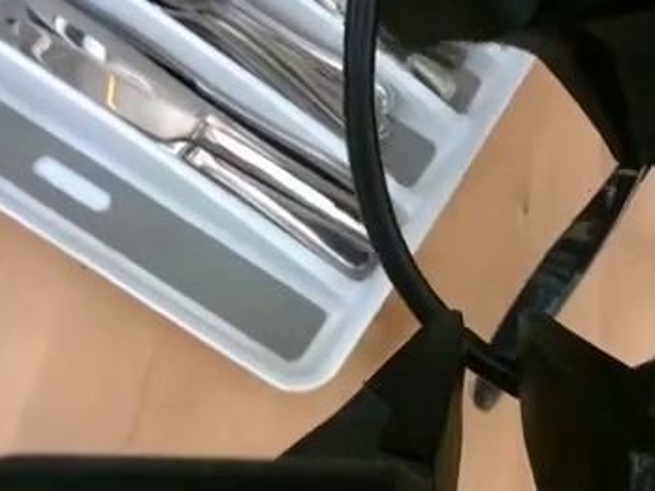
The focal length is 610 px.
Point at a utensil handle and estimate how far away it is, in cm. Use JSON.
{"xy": [349, 256], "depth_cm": 32.0}
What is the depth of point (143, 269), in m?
0.305
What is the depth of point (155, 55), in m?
0.330
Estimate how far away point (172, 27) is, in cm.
31.1
